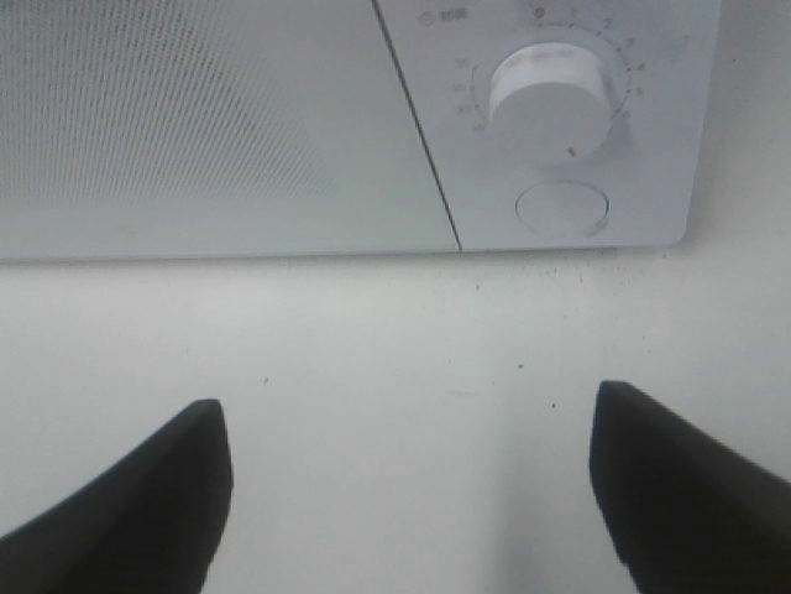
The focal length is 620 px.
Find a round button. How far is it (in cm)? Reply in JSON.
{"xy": [562, 208], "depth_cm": 24.3}
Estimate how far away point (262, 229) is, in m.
0.287
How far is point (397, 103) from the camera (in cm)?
20.8
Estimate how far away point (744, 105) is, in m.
0.305
